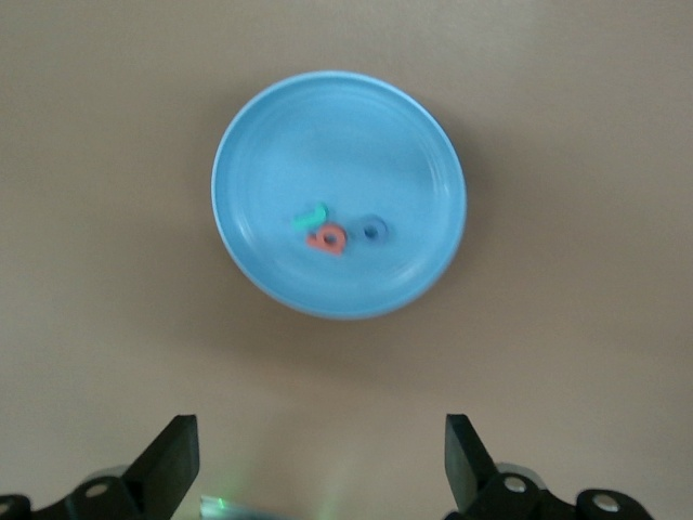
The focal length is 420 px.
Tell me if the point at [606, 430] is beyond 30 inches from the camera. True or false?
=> False
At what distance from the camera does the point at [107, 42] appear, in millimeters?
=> That's 309 millimeters.
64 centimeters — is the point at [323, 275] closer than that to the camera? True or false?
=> True
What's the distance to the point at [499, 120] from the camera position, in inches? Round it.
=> Roughly 12 inches from the viewpoint.
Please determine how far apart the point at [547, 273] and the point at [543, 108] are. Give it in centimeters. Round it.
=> Just about 14 centimeters.
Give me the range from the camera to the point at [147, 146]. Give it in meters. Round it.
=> Maybe 0.34 meters.
